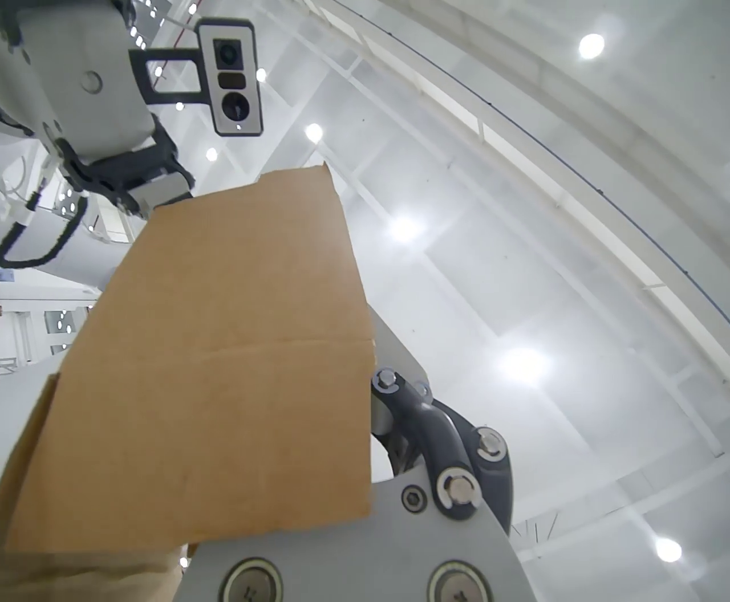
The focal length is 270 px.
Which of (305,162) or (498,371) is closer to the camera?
(498,371)

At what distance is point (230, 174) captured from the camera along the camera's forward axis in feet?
27.31

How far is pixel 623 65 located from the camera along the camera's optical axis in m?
3.52

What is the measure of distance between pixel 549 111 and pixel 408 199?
316.9cm

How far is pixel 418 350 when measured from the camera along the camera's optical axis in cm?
687.0

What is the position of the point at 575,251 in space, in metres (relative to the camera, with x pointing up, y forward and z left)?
(1.113, 5.175, -4.304)

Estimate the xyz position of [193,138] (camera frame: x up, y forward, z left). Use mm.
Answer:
(5088, 7888, 4873)

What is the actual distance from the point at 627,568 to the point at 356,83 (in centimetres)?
1346.4

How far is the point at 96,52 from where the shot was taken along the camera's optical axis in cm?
9.4

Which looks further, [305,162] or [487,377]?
[305,162]

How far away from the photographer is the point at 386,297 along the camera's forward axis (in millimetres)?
7159

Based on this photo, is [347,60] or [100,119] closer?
[100,119]

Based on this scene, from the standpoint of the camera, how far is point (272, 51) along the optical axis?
24.534 feet

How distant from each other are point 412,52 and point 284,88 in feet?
14.55

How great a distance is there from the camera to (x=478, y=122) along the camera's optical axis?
489.0cm

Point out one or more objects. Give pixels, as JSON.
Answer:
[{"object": "carton", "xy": [228, 365]}]

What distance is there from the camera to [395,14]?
18.501ft

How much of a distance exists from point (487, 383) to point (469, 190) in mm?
4432
